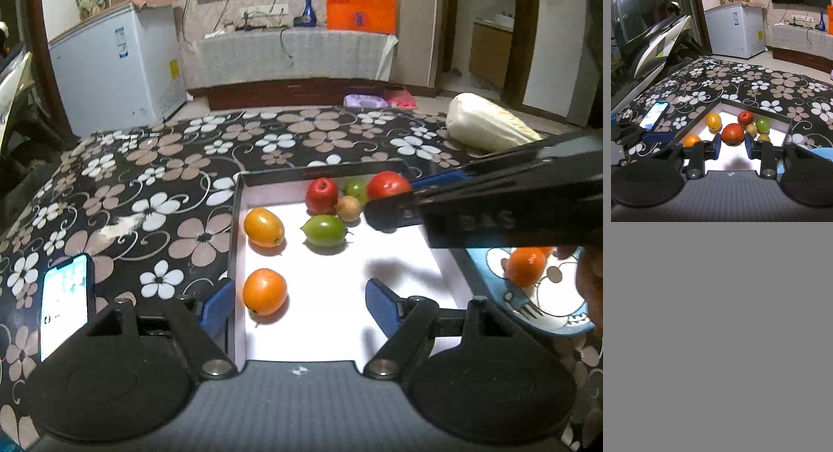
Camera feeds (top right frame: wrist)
A straight line from the red fruit at (733, 134) to point (744, 9) would be 181.3cm long.
Looking at point (740, 80) and the red fruit at (733, 134), the one further back is point (740, 80).
From the camera, point (744, 9) is more distant than point (689, 135) by 102.3cm.
In camera coordinates, point (800, 86) has a depth of 34.1cm.
Between point (815, 167) and point (761, 47), the object deeper in the scene is point (761, 47).
The 3D distance between point (740, 80) and point (815, 167) comes to 40.7cm.
The distance between the camera and point (782, 7) comes out to 129.0cm.
